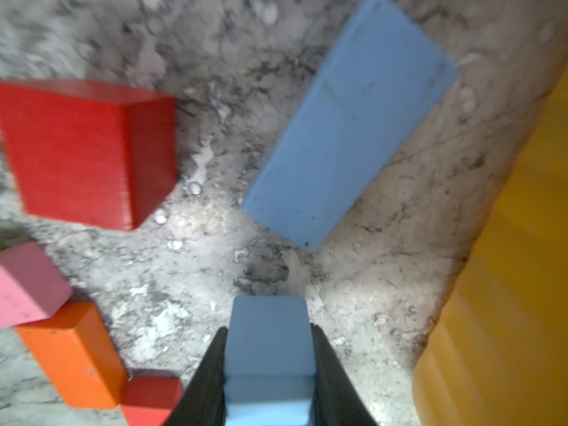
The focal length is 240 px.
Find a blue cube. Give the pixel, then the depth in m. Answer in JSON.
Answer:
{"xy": [270, 346], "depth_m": 0.080}

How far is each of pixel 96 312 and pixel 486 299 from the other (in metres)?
0.163

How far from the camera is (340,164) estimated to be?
70mm

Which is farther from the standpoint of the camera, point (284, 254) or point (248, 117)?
point (284, 254)

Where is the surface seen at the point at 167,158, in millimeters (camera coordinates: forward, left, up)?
(74, 37, 16)

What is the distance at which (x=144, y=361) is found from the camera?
5.19 inches

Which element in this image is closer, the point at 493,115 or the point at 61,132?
the point at 61,132

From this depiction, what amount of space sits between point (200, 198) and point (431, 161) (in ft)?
0.273

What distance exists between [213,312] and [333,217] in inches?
3.01

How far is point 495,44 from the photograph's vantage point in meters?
0.069

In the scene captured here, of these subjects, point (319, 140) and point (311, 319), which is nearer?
point (319, 140)

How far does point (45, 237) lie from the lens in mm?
97

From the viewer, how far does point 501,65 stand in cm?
7.2

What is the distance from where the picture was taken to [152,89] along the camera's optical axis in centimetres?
7.3

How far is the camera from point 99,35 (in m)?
0.067

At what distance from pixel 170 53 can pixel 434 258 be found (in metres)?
0.118

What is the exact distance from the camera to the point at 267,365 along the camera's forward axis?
0.247 feet

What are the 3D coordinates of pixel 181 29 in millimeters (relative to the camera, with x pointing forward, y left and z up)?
(67, 30, 50)
